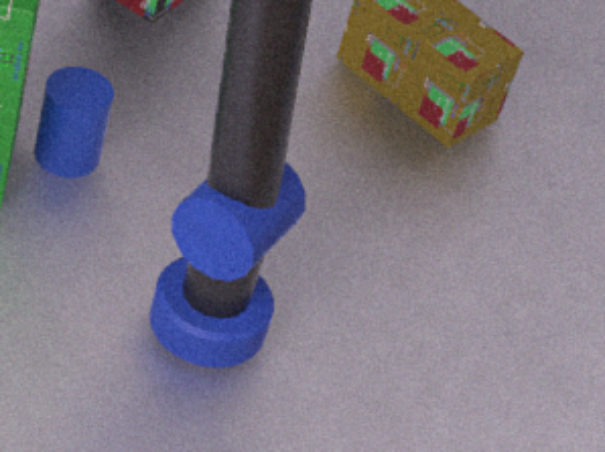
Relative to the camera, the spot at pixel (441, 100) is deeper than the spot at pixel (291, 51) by 0.37 m.
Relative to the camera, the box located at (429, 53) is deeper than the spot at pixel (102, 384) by 0.23 m.
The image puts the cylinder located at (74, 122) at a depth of 1.47 m.
